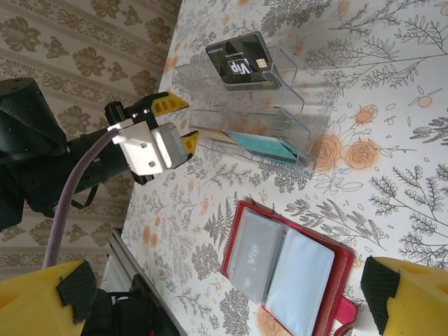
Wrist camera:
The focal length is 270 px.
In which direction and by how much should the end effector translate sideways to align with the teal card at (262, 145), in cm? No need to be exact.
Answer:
Roughly 4 centimetres to the right.
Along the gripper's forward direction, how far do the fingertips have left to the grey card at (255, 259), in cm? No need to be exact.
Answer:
17 centimetres forward.
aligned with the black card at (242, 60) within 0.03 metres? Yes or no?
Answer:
No
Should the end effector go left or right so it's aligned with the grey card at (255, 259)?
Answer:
Hmm, right.
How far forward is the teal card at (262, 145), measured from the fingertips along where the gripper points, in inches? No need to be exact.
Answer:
8 inches or so.
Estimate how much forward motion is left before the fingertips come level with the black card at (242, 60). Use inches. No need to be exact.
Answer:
Around 8 inches to go.
